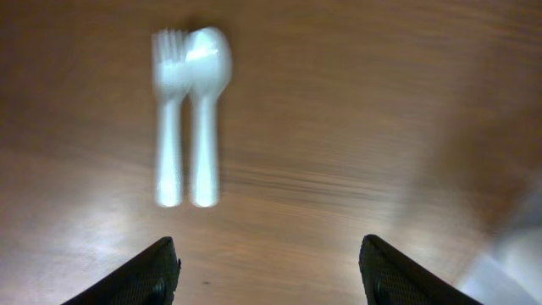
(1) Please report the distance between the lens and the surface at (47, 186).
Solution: 276 millimeters.
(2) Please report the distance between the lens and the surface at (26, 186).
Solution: 277 millimeters.
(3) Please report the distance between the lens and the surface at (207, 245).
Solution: 290 millimeters.
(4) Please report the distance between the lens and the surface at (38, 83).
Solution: 245 millimeters.
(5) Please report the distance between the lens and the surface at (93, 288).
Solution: 61 millimeters.
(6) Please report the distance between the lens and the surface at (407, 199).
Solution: 266 millimeters.
